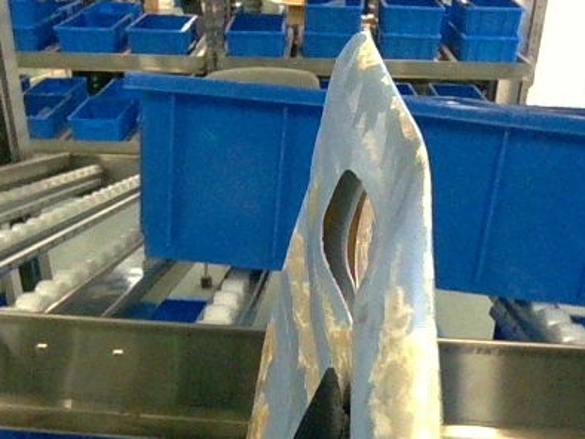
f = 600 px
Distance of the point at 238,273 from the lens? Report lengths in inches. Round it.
About 25 in from the camera.
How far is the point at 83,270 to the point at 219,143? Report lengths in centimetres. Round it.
Roughly 21 cm in a straight line.
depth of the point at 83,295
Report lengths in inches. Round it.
That's 22 in.
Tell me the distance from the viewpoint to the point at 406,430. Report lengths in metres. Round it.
Roughly 0.07 m from the viewpoint.
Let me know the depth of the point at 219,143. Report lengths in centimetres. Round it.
About 55 cm.
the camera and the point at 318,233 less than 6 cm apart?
no
